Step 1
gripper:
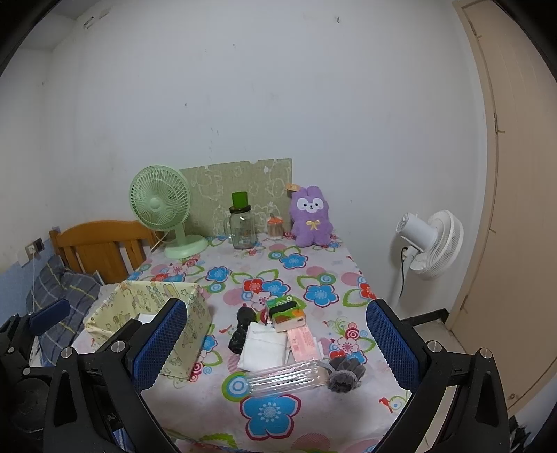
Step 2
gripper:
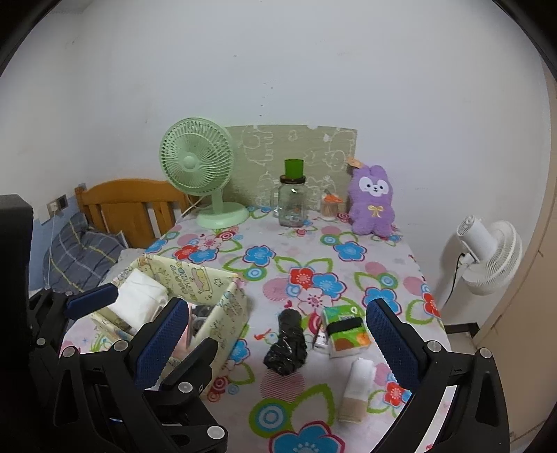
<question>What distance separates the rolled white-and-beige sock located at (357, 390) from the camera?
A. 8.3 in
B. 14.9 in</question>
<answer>A</answer>
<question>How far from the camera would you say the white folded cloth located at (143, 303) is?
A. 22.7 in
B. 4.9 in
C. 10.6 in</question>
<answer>C</answer>
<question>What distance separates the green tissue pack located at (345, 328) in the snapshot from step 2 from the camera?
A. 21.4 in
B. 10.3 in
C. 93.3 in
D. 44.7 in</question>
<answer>B</answer>
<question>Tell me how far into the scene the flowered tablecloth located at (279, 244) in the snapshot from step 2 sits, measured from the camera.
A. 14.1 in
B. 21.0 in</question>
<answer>B</answer>
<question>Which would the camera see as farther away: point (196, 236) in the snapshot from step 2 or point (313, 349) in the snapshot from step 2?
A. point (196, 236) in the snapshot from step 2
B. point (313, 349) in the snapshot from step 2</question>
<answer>A</answer>
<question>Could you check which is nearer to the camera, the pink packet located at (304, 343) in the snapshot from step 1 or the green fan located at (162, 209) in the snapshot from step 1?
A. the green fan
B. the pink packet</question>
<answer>B</answer>
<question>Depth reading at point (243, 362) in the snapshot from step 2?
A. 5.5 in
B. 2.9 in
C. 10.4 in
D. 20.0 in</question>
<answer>C</answer>
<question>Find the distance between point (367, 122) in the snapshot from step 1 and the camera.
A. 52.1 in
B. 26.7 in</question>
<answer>B</answer>
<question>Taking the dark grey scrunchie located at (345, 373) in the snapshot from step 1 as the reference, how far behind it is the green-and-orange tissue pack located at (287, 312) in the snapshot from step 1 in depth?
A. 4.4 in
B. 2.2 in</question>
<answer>A</answer>
